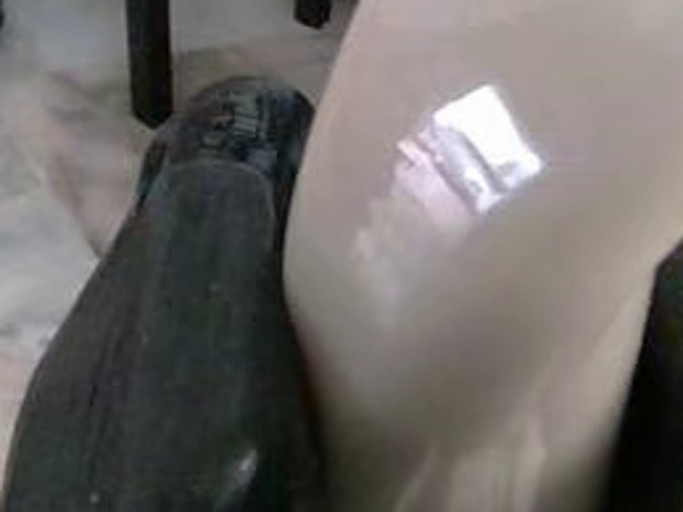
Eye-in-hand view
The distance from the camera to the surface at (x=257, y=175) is 7.0 centimeters.
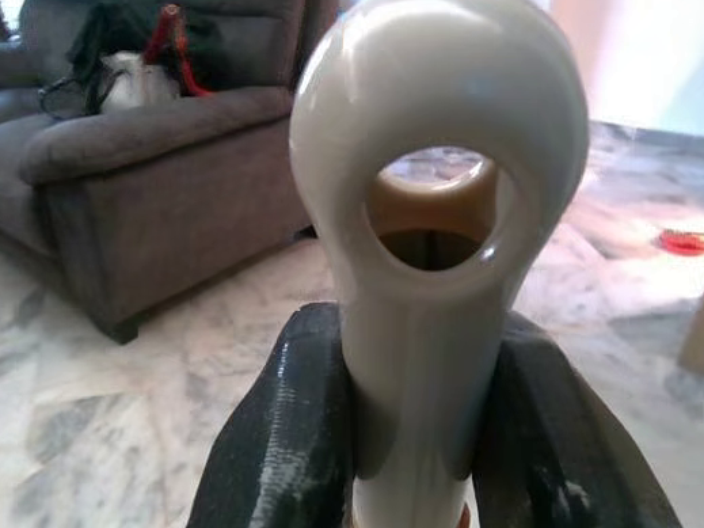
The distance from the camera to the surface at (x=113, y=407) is 120.1 centimeters.
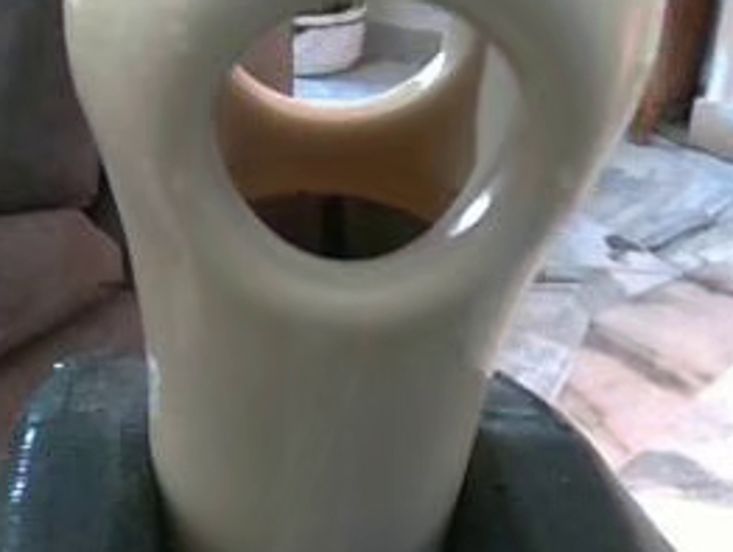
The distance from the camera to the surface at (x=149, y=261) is 6.4 centimeters.
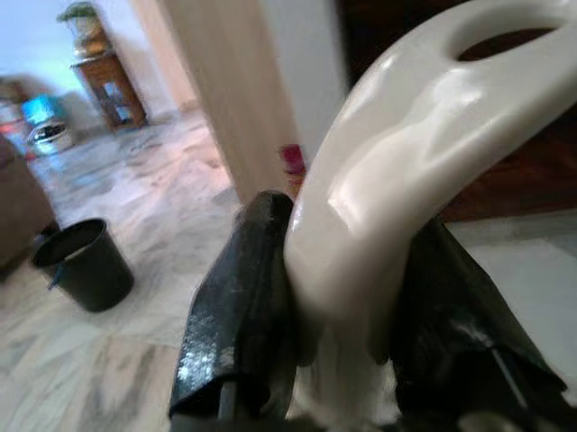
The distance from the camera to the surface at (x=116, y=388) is 102.2 centimeters.
